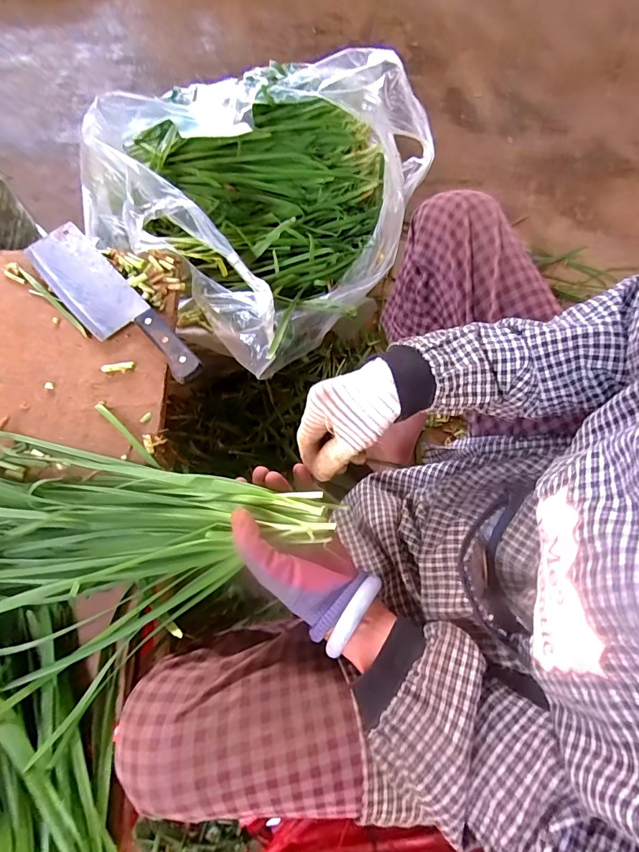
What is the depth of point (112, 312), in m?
0.464
